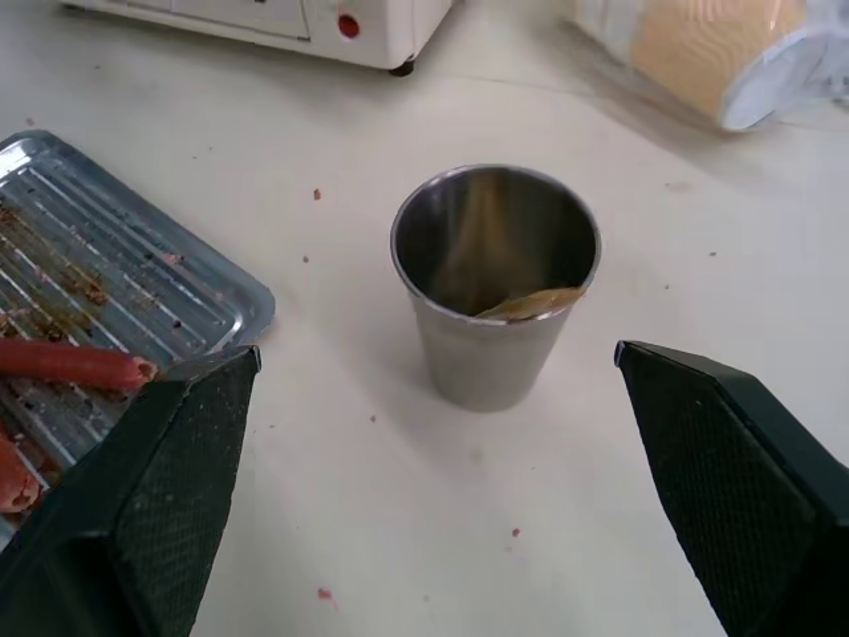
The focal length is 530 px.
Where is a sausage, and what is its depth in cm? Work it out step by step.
Location: (31, 358)
Endpoints: (75, 382), (79, 348)
Apparent span = √((79 − 75)² + (382 − 348)²) = 34 px
Real span ≈ 1.5 cm
Distance from the camera = focal length × real span / apparent span = 530 × 1.5 / 34 = 23.4 cm
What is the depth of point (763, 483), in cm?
6.3
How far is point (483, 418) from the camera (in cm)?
22.9
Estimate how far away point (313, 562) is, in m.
0.204
